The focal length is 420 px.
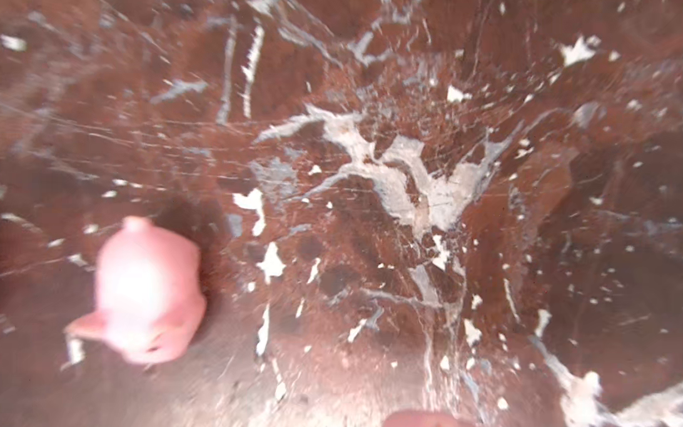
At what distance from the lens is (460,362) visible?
0.16 metres

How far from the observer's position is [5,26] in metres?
0.20

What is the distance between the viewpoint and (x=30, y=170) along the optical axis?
7.62 inches

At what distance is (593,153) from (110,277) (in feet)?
0.59

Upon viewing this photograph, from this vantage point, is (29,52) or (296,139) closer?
(296,139)

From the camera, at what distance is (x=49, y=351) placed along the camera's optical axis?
0.627 feet

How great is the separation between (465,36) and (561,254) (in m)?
0.09

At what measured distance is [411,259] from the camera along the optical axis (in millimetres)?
164

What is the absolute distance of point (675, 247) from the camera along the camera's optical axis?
0.472 feet

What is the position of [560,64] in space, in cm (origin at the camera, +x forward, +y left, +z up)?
(15.4, -8.6, 5.5)

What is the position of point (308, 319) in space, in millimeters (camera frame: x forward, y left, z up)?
(171, 11, -39)

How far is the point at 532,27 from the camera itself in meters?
0.16

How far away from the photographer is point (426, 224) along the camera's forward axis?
0.16m

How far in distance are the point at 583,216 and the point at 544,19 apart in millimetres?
74

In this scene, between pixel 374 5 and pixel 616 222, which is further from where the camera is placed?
pixel 374 5

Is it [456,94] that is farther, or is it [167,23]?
[167,23]

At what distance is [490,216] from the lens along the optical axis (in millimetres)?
158

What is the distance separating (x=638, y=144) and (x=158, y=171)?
0.19 meters

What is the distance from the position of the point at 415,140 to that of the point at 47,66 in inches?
5.70

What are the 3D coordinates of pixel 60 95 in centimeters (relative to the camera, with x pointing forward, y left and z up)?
(19.2, 10.5, 4.2)

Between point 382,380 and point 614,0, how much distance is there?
16.7 centimetres
